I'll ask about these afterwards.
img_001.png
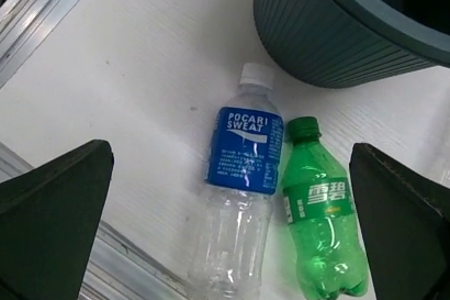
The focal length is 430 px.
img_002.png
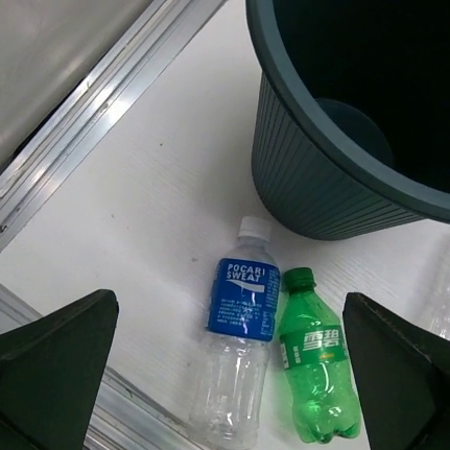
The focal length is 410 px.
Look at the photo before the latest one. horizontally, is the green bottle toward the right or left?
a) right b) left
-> a) right
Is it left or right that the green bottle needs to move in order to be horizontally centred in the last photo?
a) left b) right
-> a) left
